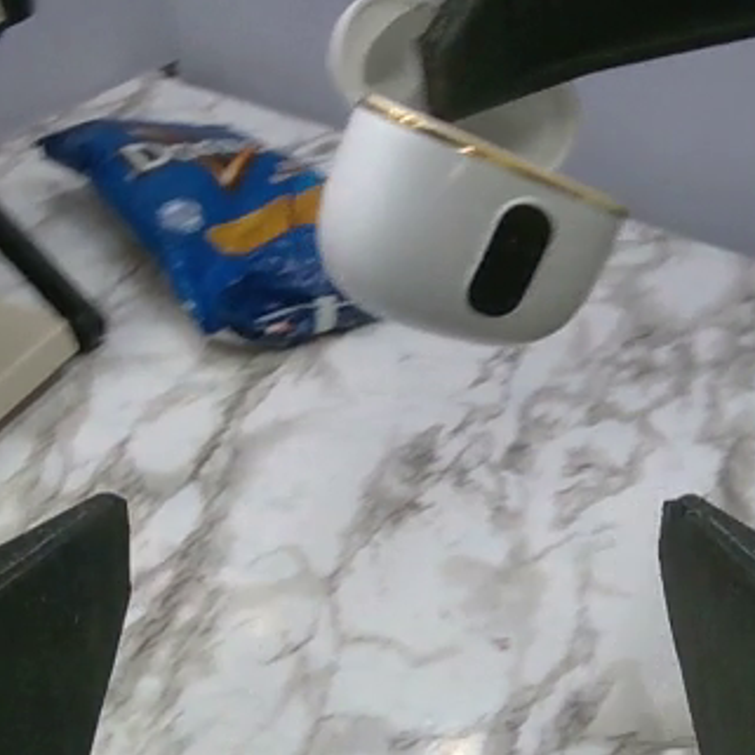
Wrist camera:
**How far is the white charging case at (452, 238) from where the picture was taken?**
13.6 cm.

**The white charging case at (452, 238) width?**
2.9 cm.

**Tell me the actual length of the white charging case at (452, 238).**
4.8 cm.

